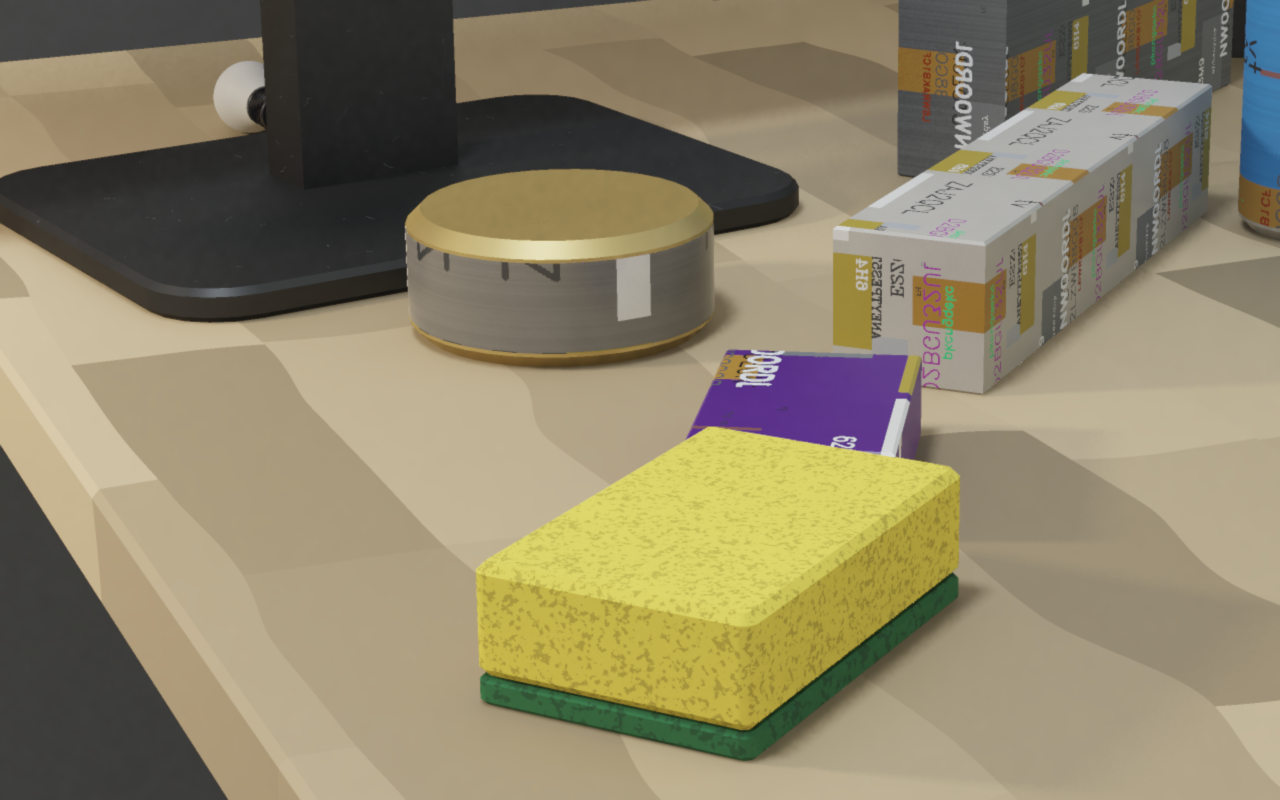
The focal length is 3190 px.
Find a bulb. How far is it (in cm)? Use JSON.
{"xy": [242, 97], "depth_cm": 109.8}
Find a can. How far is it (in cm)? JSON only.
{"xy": [560, 267], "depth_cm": 84.1}
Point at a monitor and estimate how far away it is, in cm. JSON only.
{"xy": [341, 171], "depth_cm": 100.4}
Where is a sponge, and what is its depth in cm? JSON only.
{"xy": [719, 590], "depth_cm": 61.8}
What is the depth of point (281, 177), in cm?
101.2
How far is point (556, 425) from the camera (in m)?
0.808
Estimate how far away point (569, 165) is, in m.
1.022
